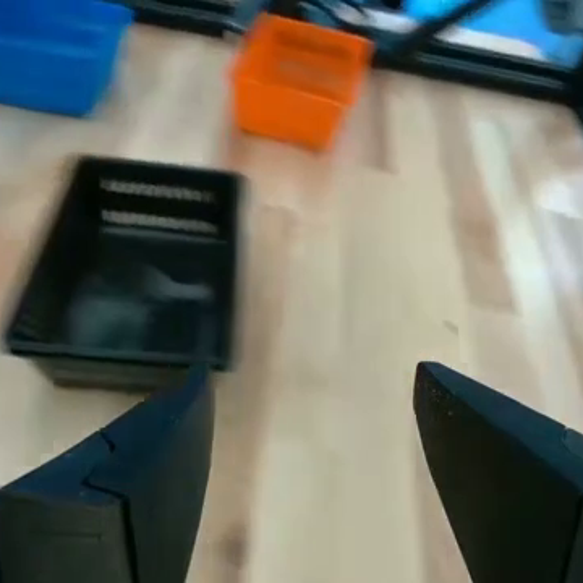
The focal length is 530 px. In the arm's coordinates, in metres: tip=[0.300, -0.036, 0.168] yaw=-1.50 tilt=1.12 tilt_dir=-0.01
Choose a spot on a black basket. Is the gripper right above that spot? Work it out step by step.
Black basket: at (125, 308)
Going straight down, the gripper lands: below the picture
Gap right in the picture ≈ -0.074 m
Gap up in the picture ≈ 0.161 m
Picture right, in the arm's axes = (cos(yaw), sin(yaw)) = (cos(-1.50), sin(-1.50)) = (0.071, -0.997)
Picture up, in the arm's axes = (-sin(yaw), cos(yaw)) = (0.997, 0.071)
Move = gap right * picture right + gap up * picture up = -0.074 * (0.071, -0.997) + 0.161 * (0.997, 0.071) = (0.155, 0.085) m
Goal = tip + move = (0.300, -0.036) + (0.155, 0.085) = (0.455, 0.049) m
Length of the move = sqrt(0.155^2 + 0.085^2) = 0.177 m
Lined up (within 0.02 m)? 0.177 >= 0.02, so no
